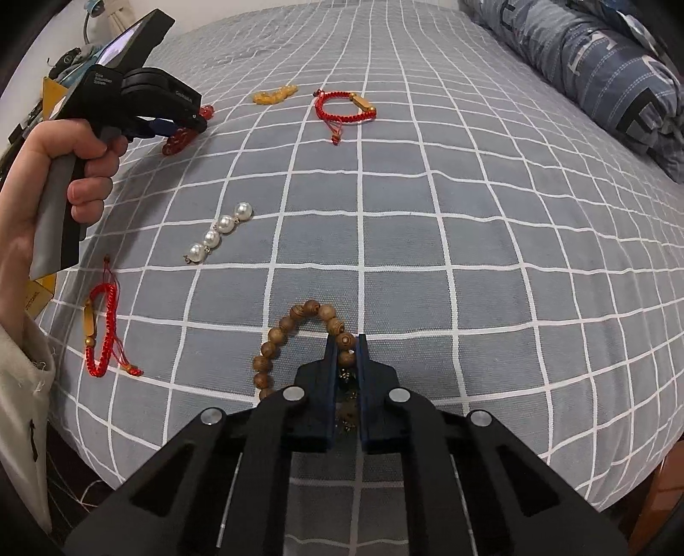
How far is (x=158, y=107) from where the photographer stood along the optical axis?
0.430ft

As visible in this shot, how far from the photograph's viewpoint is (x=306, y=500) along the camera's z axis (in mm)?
84

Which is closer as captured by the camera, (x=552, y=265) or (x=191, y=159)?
(x=552, y=265)

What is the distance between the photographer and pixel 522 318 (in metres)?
0.121

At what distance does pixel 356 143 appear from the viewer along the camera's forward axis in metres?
0.184

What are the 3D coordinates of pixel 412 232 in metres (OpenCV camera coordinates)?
(0.037, -0.027, 0.149)

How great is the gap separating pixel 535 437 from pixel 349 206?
0.550 feet

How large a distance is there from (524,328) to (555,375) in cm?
3.4

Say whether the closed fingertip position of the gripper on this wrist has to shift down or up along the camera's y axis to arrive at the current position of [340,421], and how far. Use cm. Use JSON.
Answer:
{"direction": "down", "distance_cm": 2.5}

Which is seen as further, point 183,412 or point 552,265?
point 552,265

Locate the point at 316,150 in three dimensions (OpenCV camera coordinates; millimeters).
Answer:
(-25, -96, 181)

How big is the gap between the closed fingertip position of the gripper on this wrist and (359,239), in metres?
0.062

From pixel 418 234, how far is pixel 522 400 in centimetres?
10.9

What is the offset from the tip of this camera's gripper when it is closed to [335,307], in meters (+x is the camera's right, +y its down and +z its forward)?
(-0.008, -0.022, 0.001)

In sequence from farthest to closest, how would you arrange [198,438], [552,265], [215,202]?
[215,202] > [552,265] > [198,438]

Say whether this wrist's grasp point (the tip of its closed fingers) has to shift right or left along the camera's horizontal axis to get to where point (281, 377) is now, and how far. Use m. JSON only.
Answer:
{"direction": "left", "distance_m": 0.032}

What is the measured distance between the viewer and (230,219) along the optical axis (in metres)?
0.150

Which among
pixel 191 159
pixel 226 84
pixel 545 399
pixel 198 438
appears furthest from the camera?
pixel 226 84

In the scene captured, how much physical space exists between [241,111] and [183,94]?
97mm

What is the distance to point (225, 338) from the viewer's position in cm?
12.2

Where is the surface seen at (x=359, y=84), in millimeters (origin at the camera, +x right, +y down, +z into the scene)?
(13, -225, 246)

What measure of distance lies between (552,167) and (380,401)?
25.0 centimetres

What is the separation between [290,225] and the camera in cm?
15.2

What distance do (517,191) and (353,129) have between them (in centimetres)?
13.9

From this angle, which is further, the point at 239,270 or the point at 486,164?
the point at 486,164

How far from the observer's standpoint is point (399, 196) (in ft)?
0.527

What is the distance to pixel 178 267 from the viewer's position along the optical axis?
142 mm
